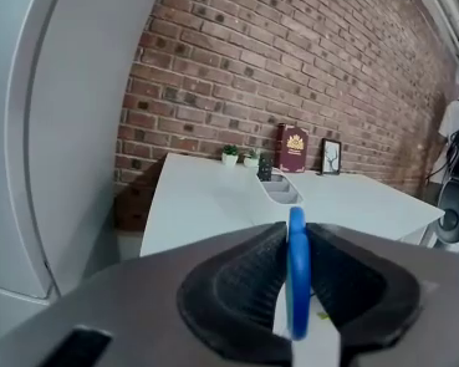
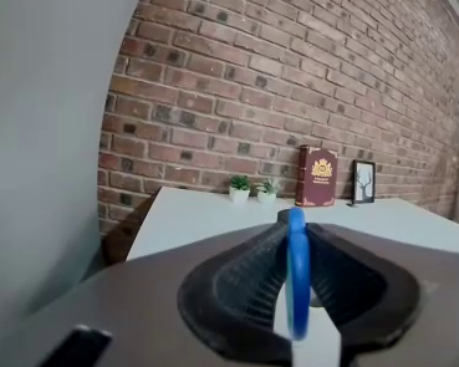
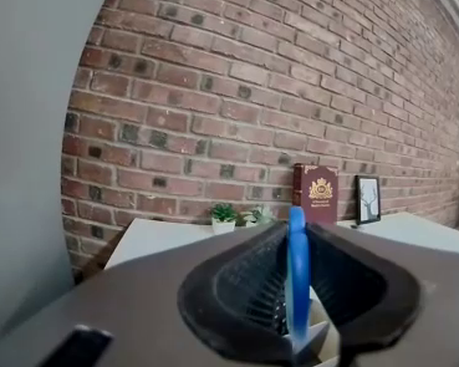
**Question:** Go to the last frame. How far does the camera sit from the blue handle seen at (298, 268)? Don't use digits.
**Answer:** Ten centimetres

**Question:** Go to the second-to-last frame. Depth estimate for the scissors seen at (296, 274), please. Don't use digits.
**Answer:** Ten centimetres

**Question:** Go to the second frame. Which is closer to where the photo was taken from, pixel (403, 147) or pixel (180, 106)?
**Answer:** Pixel (180, 106)

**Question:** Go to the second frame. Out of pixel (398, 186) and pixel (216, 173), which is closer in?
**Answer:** Pixel (216, 173)

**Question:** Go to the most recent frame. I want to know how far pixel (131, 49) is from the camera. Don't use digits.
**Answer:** Forty-four centimetres

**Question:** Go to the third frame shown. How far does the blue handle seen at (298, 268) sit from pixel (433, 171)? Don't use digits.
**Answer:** One hundred fifty-one centimetres

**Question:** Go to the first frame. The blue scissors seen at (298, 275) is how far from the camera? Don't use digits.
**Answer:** Ten centimetres

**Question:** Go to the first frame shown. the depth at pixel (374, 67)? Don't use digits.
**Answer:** Eighty-two centimetres

